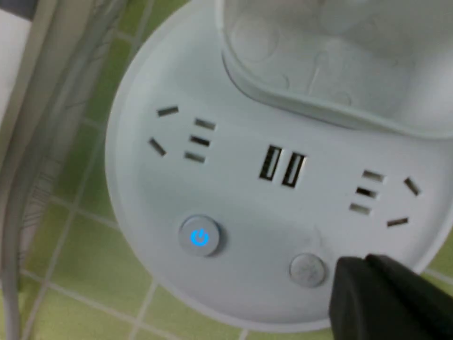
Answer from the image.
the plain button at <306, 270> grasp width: 1.4 cm
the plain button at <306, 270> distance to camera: 16.0 cm
